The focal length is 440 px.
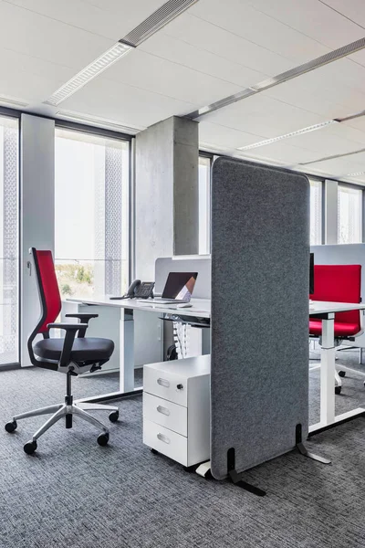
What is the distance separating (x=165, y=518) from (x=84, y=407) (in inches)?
42.6

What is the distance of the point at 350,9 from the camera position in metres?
2.43

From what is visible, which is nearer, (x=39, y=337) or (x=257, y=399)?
(x=257, y=399)

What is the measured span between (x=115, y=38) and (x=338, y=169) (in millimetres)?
4448

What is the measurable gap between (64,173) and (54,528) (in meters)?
3.42

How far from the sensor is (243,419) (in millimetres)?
1753

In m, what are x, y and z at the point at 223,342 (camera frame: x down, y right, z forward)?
(0.26, 0.15, 1.68)

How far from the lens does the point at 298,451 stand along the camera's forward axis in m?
2.01

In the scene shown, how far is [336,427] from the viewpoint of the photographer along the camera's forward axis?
2.35 m

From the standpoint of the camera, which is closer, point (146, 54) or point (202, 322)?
point (202, 322)

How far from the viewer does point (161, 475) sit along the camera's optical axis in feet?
5.88

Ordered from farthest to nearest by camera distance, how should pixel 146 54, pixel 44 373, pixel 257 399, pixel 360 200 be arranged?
1. pixel 360 200
2. pixel 44 373
3. pixel 146 54
4. pixel 257 399

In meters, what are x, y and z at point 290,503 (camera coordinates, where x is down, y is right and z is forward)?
(0.81, 0.38, 1.56)

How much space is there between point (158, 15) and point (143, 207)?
7.18ft

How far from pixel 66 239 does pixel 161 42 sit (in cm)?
209

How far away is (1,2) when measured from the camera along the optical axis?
235 cm

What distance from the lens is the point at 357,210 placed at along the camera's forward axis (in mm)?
7574

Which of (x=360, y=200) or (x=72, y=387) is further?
(x=360, y=200)

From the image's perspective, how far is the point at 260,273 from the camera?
181cm

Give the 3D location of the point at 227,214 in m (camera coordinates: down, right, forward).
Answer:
(-0.23, 0.17, 1.70)

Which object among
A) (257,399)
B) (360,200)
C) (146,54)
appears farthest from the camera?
(360,200)

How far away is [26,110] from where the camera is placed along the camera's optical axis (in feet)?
12.8

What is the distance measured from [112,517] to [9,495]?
0.43 metres
